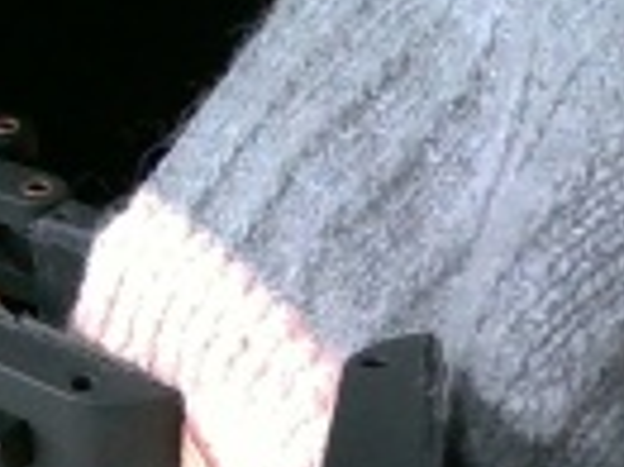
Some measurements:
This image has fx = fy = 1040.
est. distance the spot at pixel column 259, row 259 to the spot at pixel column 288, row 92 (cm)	2.1
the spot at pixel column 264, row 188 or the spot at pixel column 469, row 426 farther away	spot at pixel column 264, row 188
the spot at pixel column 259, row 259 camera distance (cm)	13.3
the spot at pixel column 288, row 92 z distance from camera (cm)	13.3
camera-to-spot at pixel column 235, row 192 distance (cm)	13.0
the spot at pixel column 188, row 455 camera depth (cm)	15.1
